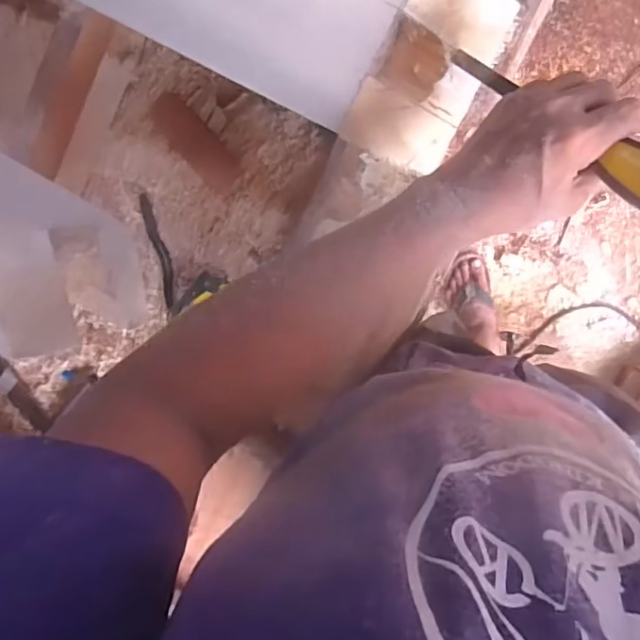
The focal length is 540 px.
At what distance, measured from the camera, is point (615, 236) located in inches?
45.73

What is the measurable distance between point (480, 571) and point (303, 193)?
14.85 inches

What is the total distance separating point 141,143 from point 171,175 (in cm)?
5.0

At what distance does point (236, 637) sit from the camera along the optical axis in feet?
0.574

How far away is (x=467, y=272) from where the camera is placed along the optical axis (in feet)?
3.941

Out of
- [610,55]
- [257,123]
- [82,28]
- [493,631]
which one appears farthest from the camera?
[610,55]

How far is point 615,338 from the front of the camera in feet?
3.926

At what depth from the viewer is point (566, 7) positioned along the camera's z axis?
109.8cm

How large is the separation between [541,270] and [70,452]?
1156mm

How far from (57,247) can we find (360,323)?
11.97 inches

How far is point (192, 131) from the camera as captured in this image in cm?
55.2

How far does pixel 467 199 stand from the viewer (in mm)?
319

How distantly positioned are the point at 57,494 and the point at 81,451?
0.068 feet

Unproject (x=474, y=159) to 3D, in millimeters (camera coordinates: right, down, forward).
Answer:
(94, -98, 309)

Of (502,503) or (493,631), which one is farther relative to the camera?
(502,503)

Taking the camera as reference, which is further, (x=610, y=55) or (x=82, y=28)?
(x=610, y=55)

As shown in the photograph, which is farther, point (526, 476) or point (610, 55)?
point (610, 55)

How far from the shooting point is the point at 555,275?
1210mm

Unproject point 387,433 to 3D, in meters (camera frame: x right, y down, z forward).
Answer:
(0.040, 0.059, 0.317)

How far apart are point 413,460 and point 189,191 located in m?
0.387

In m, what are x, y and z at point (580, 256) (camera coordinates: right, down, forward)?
(0.613, -0.149, 1.194)

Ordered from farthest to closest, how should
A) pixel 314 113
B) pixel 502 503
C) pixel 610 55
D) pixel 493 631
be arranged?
pixel 610 55, pixel 314 113, pixel 502 503, pixel 493 631

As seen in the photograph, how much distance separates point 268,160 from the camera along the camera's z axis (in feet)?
1.762
